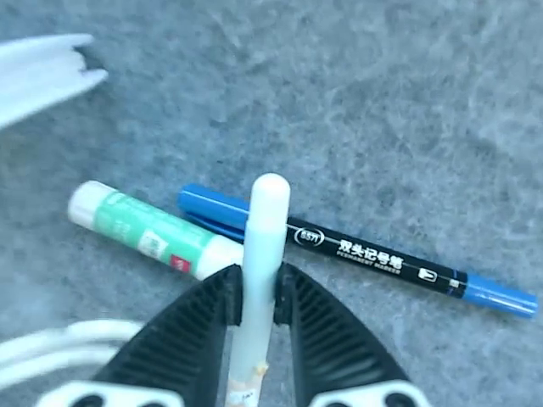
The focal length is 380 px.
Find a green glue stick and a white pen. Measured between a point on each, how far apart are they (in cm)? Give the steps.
Green glue stick: pixel (148, 232), depth ≈ 15.0 cm
White pen: pixel (260, 247), depth ≈ 12.0 cm
Difference in the image plane ≈ 4.6 cm
Depth difference = 15.0 - 12.0 = 3.0 cm
Straight-line distance = √(difference in the image plane² + depth difference²) = √(4.6² + 3.0²) = 5.5 cm
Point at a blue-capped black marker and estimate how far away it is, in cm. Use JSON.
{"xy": [365, 255], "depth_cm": 14.3}
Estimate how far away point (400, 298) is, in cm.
15.1
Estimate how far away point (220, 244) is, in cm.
14.8
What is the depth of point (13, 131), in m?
0.175
